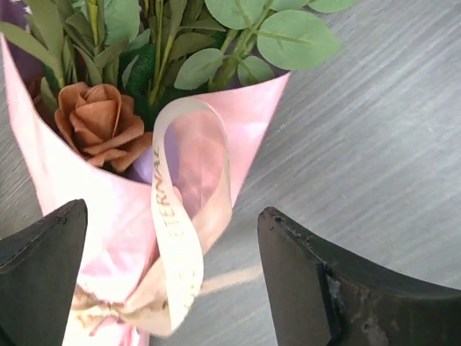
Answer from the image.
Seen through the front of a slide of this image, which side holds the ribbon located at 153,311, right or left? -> left
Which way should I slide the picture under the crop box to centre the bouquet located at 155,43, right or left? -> right
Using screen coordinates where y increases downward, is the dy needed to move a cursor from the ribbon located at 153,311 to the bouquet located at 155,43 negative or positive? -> negative
